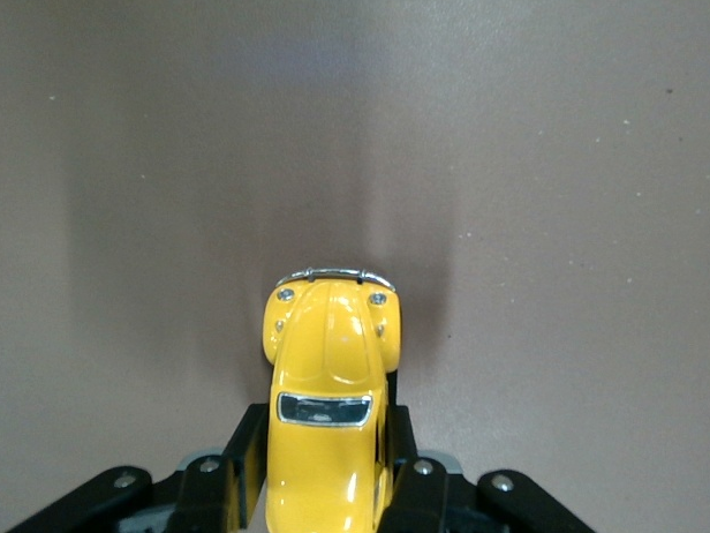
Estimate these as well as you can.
What distance separates the yellow beetle car at 329,369 from the camera, in centimeters? Roughly is fine. Write numbers in words. -> fourteen centimetres
Judge whether pixel 368,15 lies more than 7 centimetres away from the camera. -> yes
Depth of pixel 504,464 from the viewer, in centimeters? Roughly is fine. Write numbers in words. -> seventeen centimetres
From this vantage point, how far off is pixel 129,389, in centimeters? Roughly is fine. Write numbers in words. -> seventeen centimetres
Depth estimate for pixel 648,124, please. Report lengths in centimeters. Roughly is fine. Write numbers in words. -> sixteen centimetres
Kindly provide the distance between pixel 63,22 and the yellow beetle car at 329,369. Report lengths in centimeters. Roughly is fine. Write numbers in words. -> fifteen centimetres
Tell me the distance between pixel 504,464 and pixel 648,124. Report lengths in centimeters. Roughly is fine. Write numbers in words. -> fourteen centimetres
the depth at pixel 605,472, in centimeters? Roughly is fine. Write numbers in words. -> seventeen centimetres
